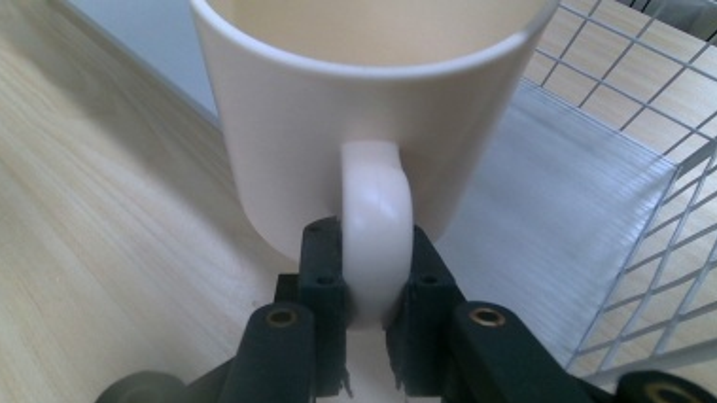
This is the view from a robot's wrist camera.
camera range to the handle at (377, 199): 2.9 inches
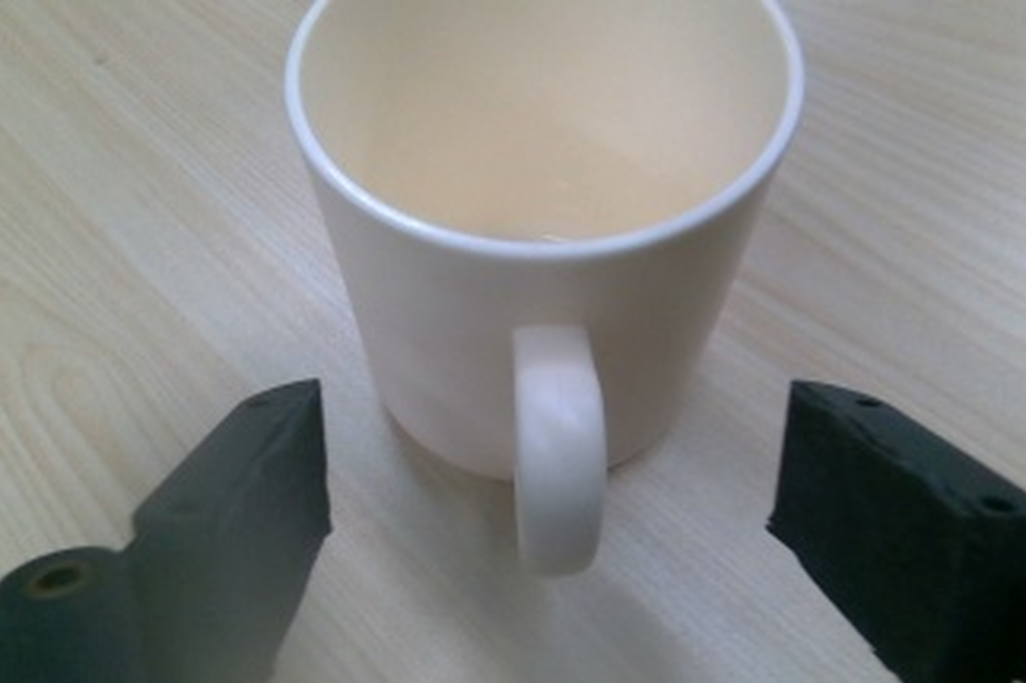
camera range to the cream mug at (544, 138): 6.9 inches
